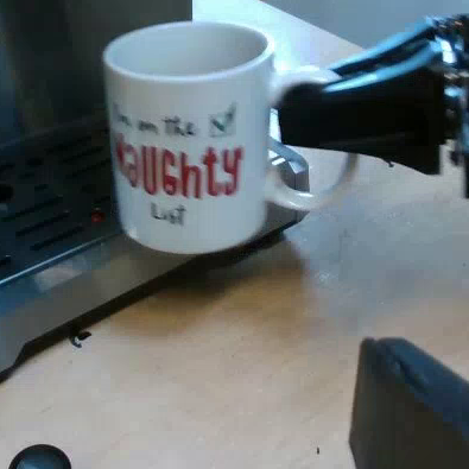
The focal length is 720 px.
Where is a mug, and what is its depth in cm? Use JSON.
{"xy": [189, 139], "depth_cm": 32.5}
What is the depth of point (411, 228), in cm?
52.4
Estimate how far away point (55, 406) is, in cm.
38.3
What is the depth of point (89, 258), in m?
0.395
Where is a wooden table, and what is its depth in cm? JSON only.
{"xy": [248, 376], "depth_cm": 40.7}
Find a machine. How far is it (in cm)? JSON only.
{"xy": [23, 56], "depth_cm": 43.7}
